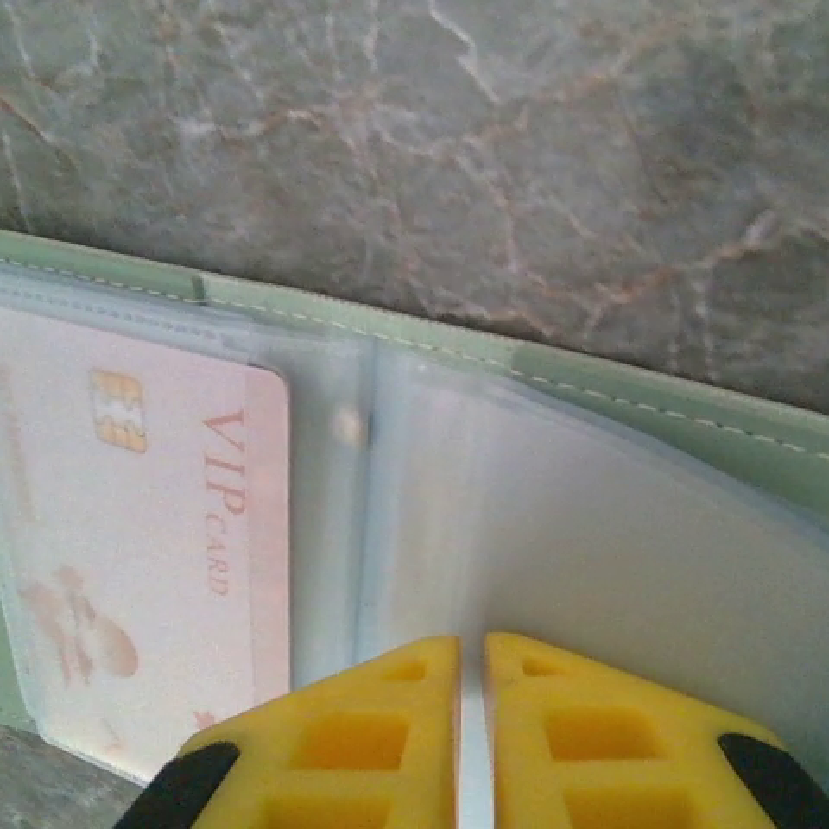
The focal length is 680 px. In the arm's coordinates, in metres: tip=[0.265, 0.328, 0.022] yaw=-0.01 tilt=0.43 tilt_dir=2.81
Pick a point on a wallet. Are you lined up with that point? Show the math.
Wallet: at (740, 441)
Going straight down, the gripper lands at: (474, 660)
Offset right in the image ~ 0.031 m
Offset up in the image ~ 0.036 m
Image right, in the arm's axes = (cos(yaw), sin(yaw)) = (cos(-0.01), sin(-0.01)) = (1.000, -0.010)
Image up, in the arm's axes = (-sin(yaw), cos(yaw)) = (0.010, 1.000)
Move = offset right * image right + offset up * image up = 0.031 * (1.000, -0.010) + 0.036 * (0.010, 1.000) = (0.031, 0.036) m
Target = tip + move = (0.265, 0.328) + (0.031, 0.036) = (0.296, 0.364) m
Distance to move = sqrt(0.031**2 + 0.036**2) = 0.048 m
Lined up (within 0.02 m)? 0.048 >= 0.02, so no
